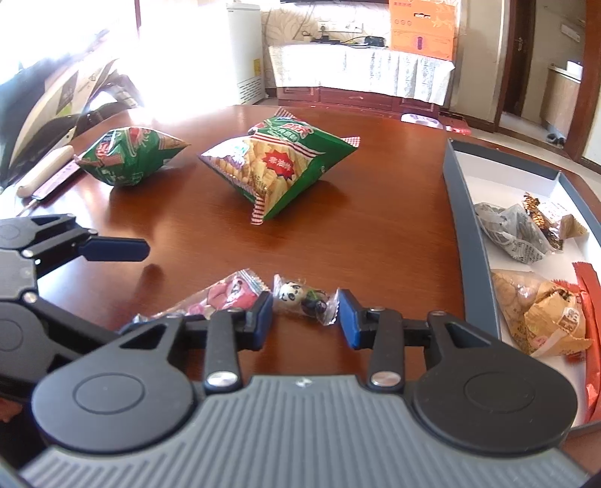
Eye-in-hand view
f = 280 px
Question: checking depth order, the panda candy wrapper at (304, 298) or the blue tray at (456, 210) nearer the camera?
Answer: the panda candy wrapper

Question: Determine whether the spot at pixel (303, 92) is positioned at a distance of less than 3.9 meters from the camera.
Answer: yes

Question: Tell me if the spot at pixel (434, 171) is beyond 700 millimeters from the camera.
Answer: no

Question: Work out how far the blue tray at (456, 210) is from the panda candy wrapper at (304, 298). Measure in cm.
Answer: 16.7 centimeters

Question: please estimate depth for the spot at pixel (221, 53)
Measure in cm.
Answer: 158.5 centimeters

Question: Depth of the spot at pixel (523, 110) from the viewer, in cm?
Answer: 240.8 centimeters

